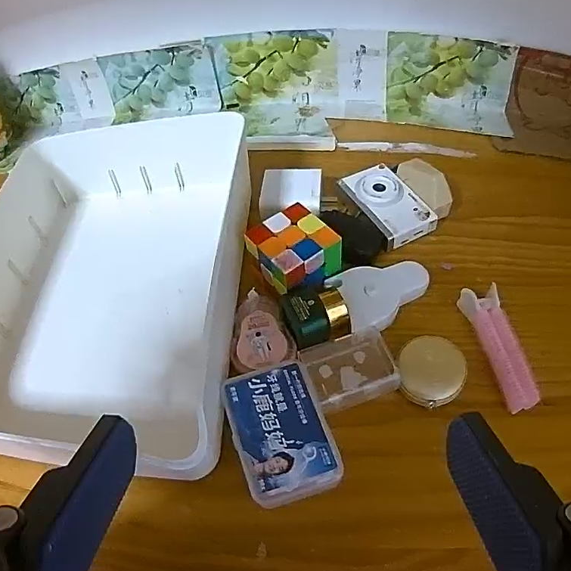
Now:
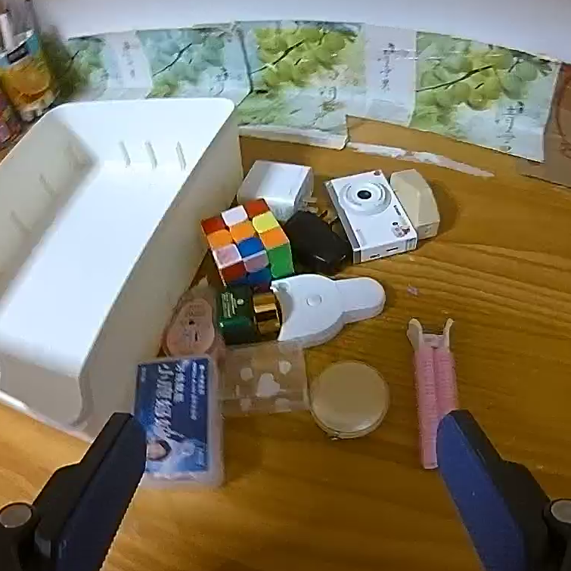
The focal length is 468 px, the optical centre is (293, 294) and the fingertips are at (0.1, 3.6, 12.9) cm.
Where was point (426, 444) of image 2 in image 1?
[507, 393]
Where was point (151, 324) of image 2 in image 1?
[225, 343]
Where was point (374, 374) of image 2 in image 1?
[447, 344]
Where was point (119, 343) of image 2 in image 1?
[214, 367]
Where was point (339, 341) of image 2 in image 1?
[399, 323]
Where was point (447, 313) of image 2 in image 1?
[482, 280]
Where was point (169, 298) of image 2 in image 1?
[231, 314]
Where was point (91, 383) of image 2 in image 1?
[204, 412]
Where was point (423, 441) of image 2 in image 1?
[504, 392]
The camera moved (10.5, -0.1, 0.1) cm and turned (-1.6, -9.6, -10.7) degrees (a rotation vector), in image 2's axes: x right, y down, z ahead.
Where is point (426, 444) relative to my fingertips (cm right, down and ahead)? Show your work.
In image 1: (507, 393)
Lens distortion: too large to triangulate
Estimated depth ≈ 27.7 cm
Right of the camera ≈ 8.4 cm
Down from the camera ≈ 9.5 cm
Offset = (right, down, depth) - fingertips = (8.4, 9.5, 27.7) - (0.1, 3.6, 12.9) = (8.3, 5.9, 14.8) cm
Is that point where the fingertips would close? no
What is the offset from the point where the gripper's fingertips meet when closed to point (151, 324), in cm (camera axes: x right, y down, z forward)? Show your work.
In image 1: (225, 343)
Lens distortion: small
Without the rotation = (225, 343) rotated by (1.6, 9.6, 10.7) degrees = (297, 323)
Shift in x = 297 - 151 = 146 px
Pixels from centre = 297 - 293 = 4 px
Depth = (focal length × move right - pixels from centre × move ahead) / shift = (468 × 10.5 - 4 × 0.1) / 146 = (4914 - 0.4) / 146 = 4913.6 / 146 = 33.7 cm
Right of the camera ≈ -10.5 cm
Down from the camera ≈ 2.2 cm
Offset = (right, down, depth) - fingertips = (-10.5, 2.2, 33.7) - (0.1, 3.6, 12.9) = (-10.6, -1.4, 20.8) cm
Is that point where the fingertips would close? no
